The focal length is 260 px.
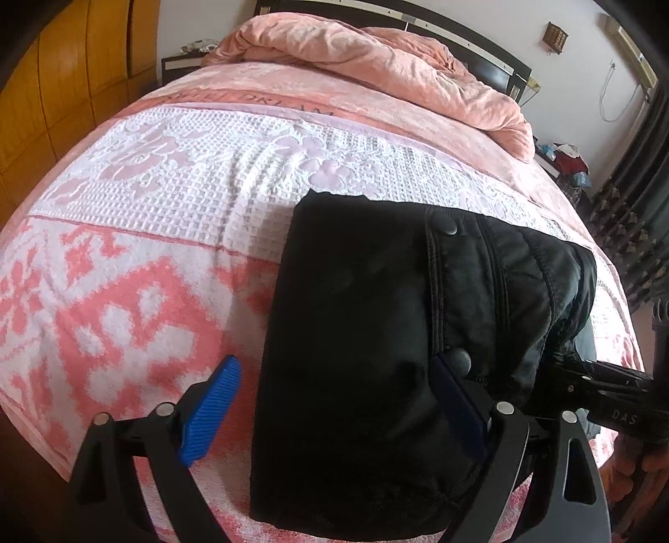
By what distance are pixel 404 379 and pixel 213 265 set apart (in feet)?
0.56

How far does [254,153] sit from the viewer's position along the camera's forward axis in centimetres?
30.1

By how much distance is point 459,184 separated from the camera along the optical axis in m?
0.38

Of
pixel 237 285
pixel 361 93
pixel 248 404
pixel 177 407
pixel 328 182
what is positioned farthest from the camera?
pixel 361 93

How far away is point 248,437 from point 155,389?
0.07 meters

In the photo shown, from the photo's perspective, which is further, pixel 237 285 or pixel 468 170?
pixel 468 170

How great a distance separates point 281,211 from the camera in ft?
0.82

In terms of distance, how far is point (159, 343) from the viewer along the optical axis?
155 mm

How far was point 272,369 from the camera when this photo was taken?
5.28 inches

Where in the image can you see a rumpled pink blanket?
(376, 62)

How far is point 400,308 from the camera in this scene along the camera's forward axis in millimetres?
149

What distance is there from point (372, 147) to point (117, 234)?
0.38 metres

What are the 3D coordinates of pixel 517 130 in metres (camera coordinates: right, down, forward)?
(0.723, -0.599, 0.674)

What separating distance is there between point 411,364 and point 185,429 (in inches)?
4.46

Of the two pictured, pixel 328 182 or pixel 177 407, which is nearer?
pixel 177 407

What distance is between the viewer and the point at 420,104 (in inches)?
26.94

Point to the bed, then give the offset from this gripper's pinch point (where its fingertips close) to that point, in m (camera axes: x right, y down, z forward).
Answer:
[166, 217], offset (-0.167, -0.101, 0.082)

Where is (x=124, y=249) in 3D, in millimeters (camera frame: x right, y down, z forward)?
(-198, -33, 184)

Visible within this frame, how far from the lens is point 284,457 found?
0.351 feet

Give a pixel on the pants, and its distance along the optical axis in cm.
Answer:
(367, 354), 13.4 cm

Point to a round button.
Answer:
[460, 360]
